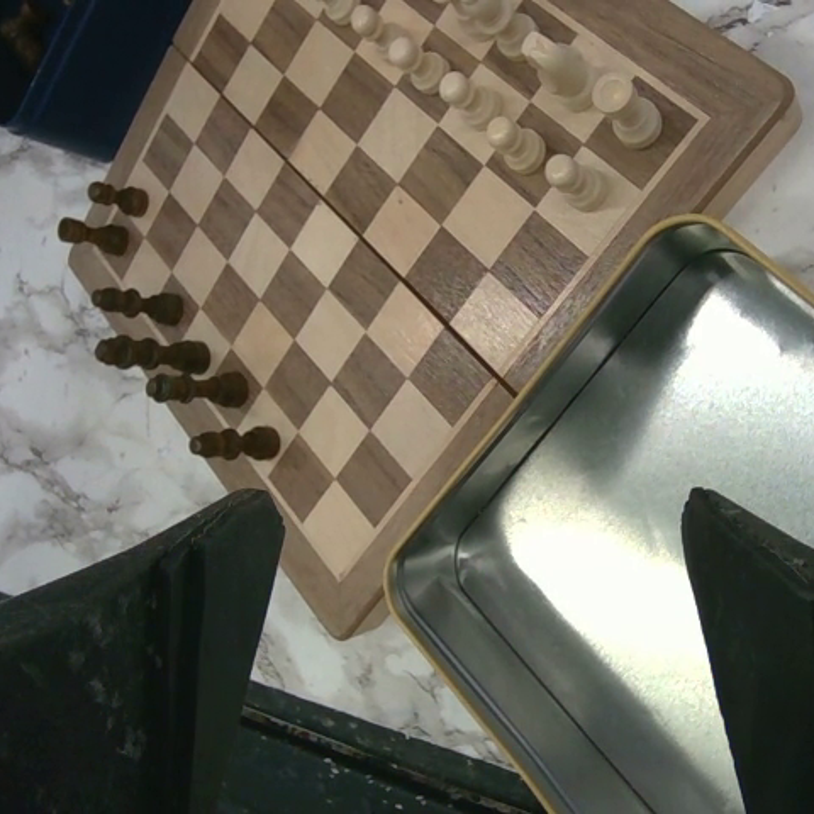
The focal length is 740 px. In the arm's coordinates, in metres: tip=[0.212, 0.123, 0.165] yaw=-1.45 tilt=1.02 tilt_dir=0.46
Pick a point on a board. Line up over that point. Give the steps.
Board: pixel (385, 270)
Going straight down, the gripper lands at: (684, 481)
Error right in the picture ≈ -0.119 m
Error up in the picture ≈ 0.091 m
Picture right, in the arm's axes = (cos(yaw), sin(yaw)) = (cos(-1.45), sin(-1.45)) = (0.121, -0.993)
Picture up, in the arm's axes = (-sin(yaw), cos(yaw)) = (0.993, 0.121)
Move = error right * picture right + error up * picture up = -0.119 * (0.121, -0.993) + 0.091 * (0.993, 0.121) = (0.076, 0.129) m
Target = tip + move = (0.212, 0.123) + (0.076, 0.129) = (0.288, 0.252) m
Length of the move = sqrt(0.076^2 + 0.129^2) = 0.150 m
Lined up already (within 0.02 m)? 0.150 >= 0.02, so no
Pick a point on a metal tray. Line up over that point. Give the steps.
Metal tray: pixel (716, 389)
Going straight down, the gripper lands at: (684, 481)
Error right in the picture ≈ 0.014 m
Error up in the picture ≈ 0.034 m
Picture right, in the arm's axes = (cos(yaw), sin(yaw)) = (cos(-1.45), sin(-1.45)) = (0.121, -0.993)
Picture up, in the arm's axes = (-sin(yaw), cos(yaw)) = (0.993, 0.121)
Move = error right * picture right + error up * picture up = 0.014 * (0.121, -0.993) + 0.034 * (0.993, 0.121) = (0.035, -0.010) m
Target = tip + move = (0.212, 0.123) + (0.035, -0.010) = (0.247, 0.113) m
Length of the move = sqrt(0.035^2 + (-0.010)^2) = 0.036 m
Lined up already (within 0.02 m)? 0.036 >= 0.02, so no
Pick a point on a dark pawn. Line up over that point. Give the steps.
Dark pawn: pixel (226, 445)
Going straight down, the gripper lands at: (684, 481)
Error right in the picture ≈ -0.188 m
Error up in the picture ≈ 0.017 m
Picture right, in the arm's axes = (cos(yaw), sin(yaw)) = (cos(-1.45), sin(-1.45)) = (0.121, -0.993)
Picture up, in the arm's axes = (-sin(yaw), cos(yaw)) = (0.993, 0.121)
Move = error right * picture right + error up * picture up = -0.188 * (0.121, -0.993) + 0.017 * (0.993, 0.121) = (-0.006, 0.189) m
Target = tip + move = (0.212, 0.123) + (-0.006, 0.189) = (0.206, 0.312) m
Length of the move = sqrt((-0.006)^2 + 0.189^2) = 0.189 m
Lined up already (within 0.02 m)? 0.189 >= 0.02, so no
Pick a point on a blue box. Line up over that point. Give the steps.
Blue box: pixel (66, 105)
Going straight down, the gripper lands at: (684, 481)
Error right in the picture ≈ -0.324 m
Error up in the picture ≈ 0.208 m
Picture right, in the arm's axes = (cos(yaw), sin(yaw)) = (cos(-1.45), sin(-1.45)) = (0.121, -0.993)
Picture up, in the arm's axes = (-sin(yaw), cos(yaw)) = (0.993, 0.121)
Move = error right * picture right + error up * picture up = -0.324 * (0.121, -0.993) + 0.208 * (0.993, 0.121) = (0.167, 0.347) m
Target = tip + move = (0.212, 0.123) + (0.167, 0.347) = (0.379, 0.470) m
Length of the move = sqrt(0.167^2 + 0.347^2) = 0.385 m
Lined up already (within 0.02 m)? 0.385 >= 0.02, so no
